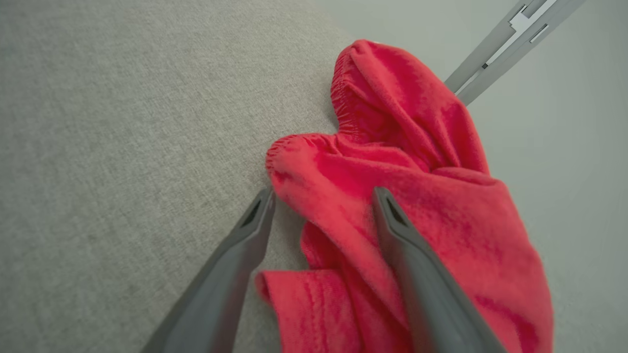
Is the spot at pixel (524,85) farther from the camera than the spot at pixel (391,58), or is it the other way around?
The spot at pixel (524,85)

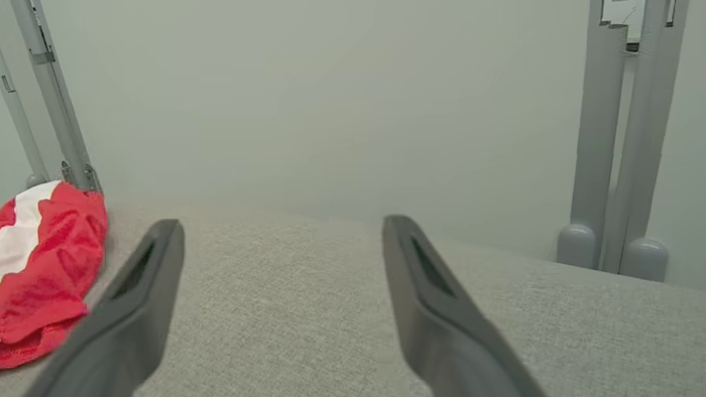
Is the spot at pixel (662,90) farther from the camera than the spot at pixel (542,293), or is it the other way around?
The spot at pixel (662,90)

